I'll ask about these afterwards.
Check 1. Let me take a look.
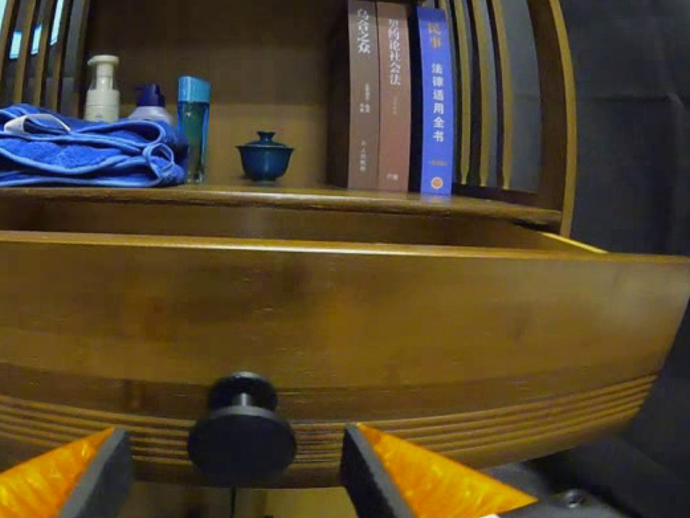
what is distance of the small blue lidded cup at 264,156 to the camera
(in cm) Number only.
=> 51.3
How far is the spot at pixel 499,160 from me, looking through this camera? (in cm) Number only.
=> 44.3
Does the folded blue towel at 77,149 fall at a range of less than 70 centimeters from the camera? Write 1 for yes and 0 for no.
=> 1
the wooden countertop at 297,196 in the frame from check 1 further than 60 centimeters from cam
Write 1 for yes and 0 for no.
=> 0
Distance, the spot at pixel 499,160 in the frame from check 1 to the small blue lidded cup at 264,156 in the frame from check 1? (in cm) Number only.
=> 27.9
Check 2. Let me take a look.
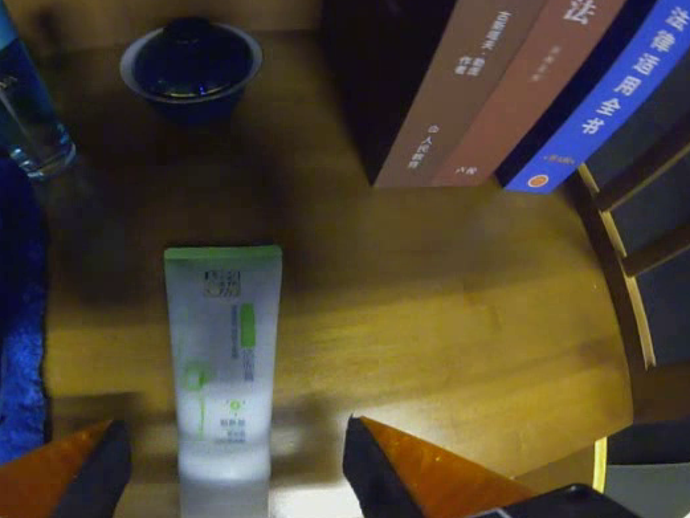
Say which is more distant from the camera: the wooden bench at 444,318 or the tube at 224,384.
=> wooden bench
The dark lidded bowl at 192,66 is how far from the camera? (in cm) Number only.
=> 19.3
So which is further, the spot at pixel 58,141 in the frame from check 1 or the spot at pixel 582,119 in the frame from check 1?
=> spot at pixel 582,119 in the frame from check 1
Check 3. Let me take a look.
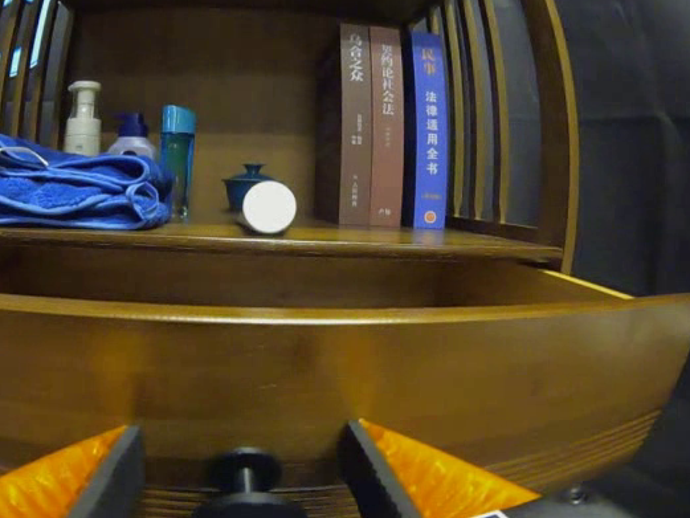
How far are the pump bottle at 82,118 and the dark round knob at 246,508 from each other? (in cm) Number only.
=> 49.0
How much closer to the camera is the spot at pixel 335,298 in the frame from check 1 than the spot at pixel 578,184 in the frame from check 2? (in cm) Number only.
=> 9.9
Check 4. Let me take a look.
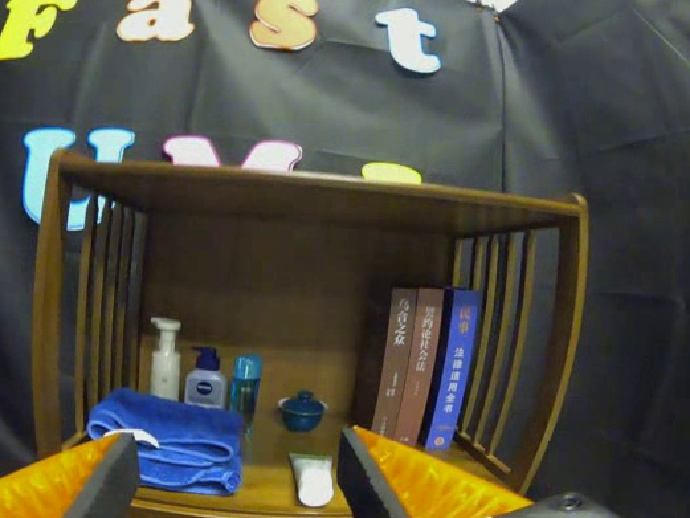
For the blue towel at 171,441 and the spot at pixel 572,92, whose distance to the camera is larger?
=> spot at pixel 572,92
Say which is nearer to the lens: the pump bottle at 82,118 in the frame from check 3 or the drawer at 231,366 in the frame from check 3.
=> drawer
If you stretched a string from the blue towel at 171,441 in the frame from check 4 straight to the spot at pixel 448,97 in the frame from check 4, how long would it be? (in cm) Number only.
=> 124.0
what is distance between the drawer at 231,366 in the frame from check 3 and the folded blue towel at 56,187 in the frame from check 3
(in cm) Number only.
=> 22.4
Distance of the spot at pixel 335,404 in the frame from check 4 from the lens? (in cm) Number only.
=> 72.5
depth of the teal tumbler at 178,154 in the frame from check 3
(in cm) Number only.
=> 44.3
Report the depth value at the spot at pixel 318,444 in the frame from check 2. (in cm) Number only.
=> 18.2
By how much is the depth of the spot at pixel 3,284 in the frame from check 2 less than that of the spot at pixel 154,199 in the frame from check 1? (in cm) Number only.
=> 13.3
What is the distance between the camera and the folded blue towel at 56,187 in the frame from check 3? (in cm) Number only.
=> 25.4
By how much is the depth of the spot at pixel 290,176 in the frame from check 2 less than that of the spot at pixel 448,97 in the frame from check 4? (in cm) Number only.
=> 98.3
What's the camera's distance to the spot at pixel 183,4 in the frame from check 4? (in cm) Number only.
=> 104.7
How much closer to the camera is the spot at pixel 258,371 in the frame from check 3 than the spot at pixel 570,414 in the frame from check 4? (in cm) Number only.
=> 78.5
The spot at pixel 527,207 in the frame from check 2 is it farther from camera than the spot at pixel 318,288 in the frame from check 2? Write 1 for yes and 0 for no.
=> 1
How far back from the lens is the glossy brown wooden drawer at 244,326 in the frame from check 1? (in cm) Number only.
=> 16.0
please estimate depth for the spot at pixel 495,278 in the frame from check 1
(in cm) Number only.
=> 18.0
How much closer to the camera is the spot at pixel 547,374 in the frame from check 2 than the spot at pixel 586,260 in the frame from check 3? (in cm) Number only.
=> 63.5
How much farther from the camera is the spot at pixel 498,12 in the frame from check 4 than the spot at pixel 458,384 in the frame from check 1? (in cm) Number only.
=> 116.5
